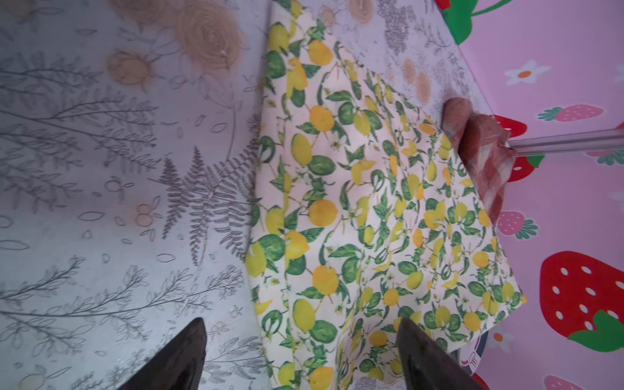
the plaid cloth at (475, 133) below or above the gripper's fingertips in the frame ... Above
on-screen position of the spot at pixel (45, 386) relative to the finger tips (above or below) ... Below
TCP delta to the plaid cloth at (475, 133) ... 276 mm right / 28 mm up / 288 mm forward
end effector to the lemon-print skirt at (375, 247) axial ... 119 mm
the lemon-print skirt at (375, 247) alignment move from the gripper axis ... 77 mm right / 49 mm down
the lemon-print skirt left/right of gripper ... Right
